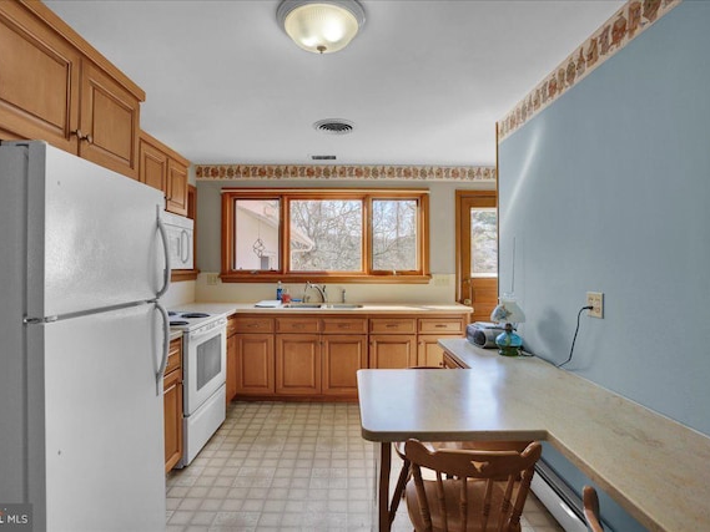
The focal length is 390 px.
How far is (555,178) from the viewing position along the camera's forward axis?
6.73 feet

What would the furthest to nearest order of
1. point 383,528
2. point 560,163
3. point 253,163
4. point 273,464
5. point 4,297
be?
1. point 253,163
2. point 273,464
3. point 560,163
4. point 383,528
5. point 4,297

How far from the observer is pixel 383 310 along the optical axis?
3.56 m

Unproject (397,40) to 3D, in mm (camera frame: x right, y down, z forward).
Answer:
(192, -1028, 1781)

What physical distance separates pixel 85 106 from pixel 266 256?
8.63 ft

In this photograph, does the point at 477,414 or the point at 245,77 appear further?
the point at 245,77

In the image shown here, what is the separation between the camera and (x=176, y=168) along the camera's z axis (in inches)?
130

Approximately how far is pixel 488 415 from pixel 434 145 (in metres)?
2.52

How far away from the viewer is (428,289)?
411cm

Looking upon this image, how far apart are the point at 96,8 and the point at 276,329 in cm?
259

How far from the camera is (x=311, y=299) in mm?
4072

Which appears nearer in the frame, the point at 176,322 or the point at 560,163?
the point at 560,163

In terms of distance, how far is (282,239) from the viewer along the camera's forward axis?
4100mm

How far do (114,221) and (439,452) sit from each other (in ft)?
4.29

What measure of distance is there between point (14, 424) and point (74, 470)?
8.9 inches

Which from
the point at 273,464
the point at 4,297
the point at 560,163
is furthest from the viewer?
the point at 273,464

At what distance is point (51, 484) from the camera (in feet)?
3.49

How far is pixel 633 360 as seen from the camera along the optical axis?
4.95ft

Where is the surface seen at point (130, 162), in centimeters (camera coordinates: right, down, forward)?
(-112, -51, 191)

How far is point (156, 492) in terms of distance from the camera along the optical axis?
1.64 metres

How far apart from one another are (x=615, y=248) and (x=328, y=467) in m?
2.00

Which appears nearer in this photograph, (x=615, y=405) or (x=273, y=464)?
(x=615, y=405)

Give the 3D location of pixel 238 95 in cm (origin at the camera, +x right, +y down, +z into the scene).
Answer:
(-70, -103, 233)
